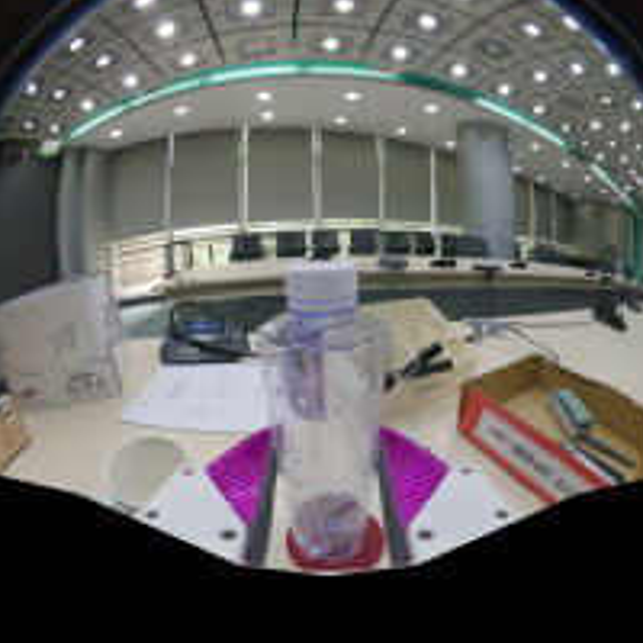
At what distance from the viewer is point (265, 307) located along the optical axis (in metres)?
1.831

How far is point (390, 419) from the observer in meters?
0.377

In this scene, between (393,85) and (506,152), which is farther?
(506,152)

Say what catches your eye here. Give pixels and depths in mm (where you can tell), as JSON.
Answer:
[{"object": "cup", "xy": [146, 467], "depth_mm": 186}, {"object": "whitish box", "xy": [56, 339]}, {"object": "table", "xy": [483, 470]}]

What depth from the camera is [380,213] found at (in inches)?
210.57

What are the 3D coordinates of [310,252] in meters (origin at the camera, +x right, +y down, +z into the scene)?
(-0.199, -1.193, 4.755)

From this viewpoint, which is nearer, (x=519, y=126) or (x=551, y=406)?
(x=551, y=406)

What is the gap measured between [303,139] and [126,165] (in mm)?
3467

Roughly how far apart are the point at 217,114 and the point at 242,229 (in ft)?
7.228

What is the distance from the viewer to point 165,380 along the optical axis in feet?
1.553

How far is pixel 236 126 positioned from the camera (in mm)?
3957

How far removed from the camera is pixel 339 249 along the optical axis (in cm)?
494.3

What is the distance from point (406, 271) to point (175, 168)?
463.9cm

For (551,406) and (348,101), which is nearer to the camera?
(551,406)

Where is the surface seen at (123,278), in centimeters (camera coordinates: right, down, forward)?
(-381.0, -82.3, 435.6)

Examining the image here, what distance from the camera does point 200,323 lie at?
24.09 inches

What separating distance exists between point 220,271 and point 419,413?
192.6 cm

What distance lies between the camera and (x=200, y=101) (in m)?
2.617
